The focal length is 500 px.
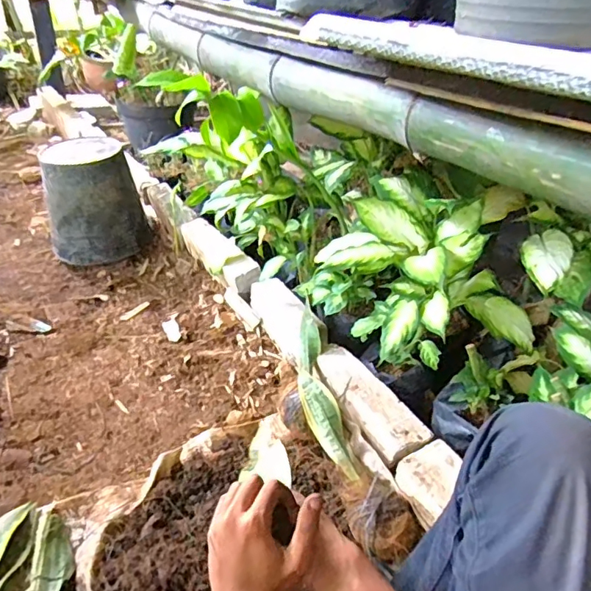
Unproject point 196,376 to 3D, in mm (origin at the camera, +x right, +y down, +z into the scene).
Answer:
(-240, 197, 1210)

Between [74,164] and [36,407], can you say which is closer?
[36,407]

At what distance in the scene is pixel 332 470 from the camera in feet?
3.07

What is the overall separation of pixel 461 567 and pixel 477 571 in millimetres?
22

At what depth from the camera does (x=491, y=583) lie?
40.9cm

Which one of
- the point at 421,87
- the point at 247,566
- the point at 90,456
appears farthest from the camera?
the point at 90,456

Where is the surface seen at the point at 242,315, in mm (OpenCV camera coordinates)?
(-142, 54, 1335)

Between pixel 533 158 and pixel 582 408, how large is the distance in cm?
46.6

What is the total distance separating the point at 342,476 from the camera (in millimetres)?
889

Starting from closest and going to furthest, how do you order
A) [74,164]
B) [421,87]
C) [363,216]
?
[421,87] → [363,216] → [74,164]

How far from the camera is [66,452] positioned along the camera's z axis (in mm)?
1023

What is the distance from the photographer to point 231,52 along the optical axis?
0.91m

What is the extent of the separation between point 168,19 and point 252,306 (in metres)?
0.70

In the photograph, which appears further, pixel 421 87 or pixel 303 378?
pixel 303 378

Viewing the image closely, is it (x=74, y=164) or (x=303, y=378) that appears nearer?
(x=303, y=378)

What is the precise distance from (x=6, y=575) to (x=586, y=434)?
32.81 inches

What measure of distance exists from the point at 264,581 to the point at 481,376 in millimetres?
636

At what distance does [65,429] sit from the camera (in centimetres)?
107.2

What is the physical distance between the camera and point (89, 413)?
1117 millimetres

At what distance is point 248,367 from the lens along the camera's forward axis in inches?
46.99

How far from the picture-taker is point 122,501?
91.6 centimetres

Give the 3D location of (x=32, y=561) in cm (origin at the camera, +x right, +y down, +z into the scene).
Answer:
(-41.8, 42.4, 79.5)

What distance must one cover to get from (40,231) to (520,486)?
1.78 meters
